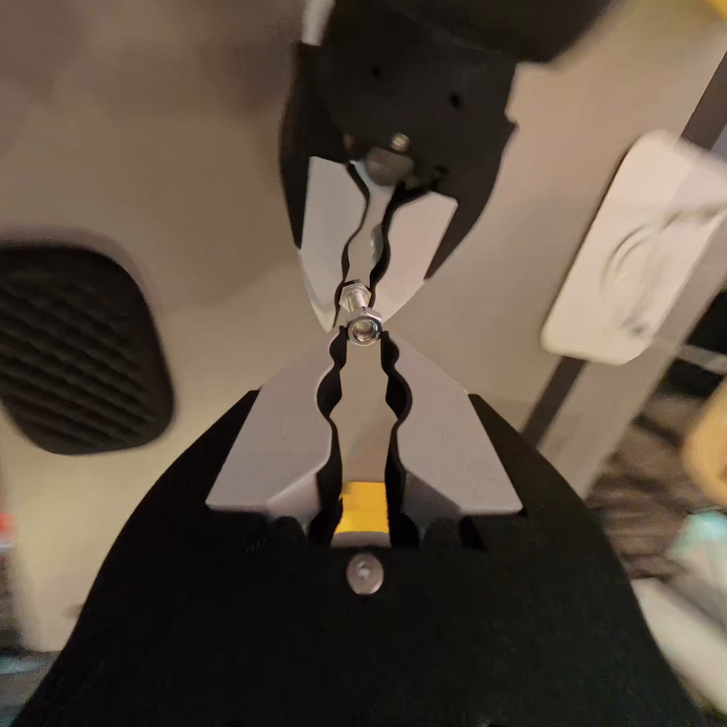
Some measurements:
depth of the surface at (417,86)
[A] 4.3 in
[B] 15.4 in
[C] 29.1 in
[D] 8.1 in
A

which of the surface at (660,509) and the surface at (664,291) does the camera see from farther away
[A] the surface at (664,291)
[B] the surface at (660,509)
B

Tell me how far into the scene the surface at (264,340) sits, measured from the camera.
[A] 24.4 in
[B] 11.7 in
B

How far from the surface at (264,340) is the surface at (240,717)?
[A] 5.5 in
[B] 11.1 in
[C] 2.8 in
[D] 22.2 in
B

Depth-wise, which is further back, the surface at (487,225) or the surface at (240,717)?
[A] the surface at (240,717)
[B] the surface at (487,225)
B

How long would a straight line from the surface at (487,225) to the surface at (660,509) be?
[A] 151.5 in
[B] 257.4 in
[C] 89.2 in
A

Checking: how far is the surface at (58,405) from my camera right now?
[A] 6.9 in
[B] 4.6 in
[C] 10.4 in
C

